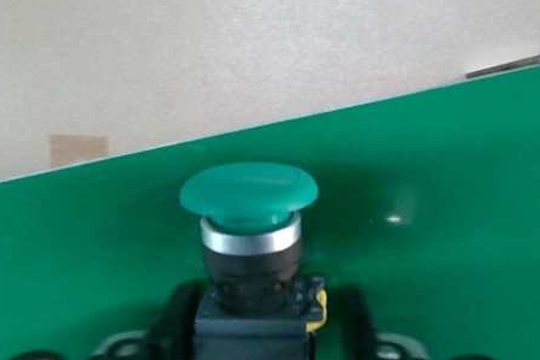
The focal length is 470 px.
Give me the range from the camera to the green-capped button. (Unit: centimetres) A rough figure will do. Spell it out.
Thirteen centimetres
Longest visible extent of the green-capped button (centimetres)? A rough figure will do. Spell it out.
Four centimetres
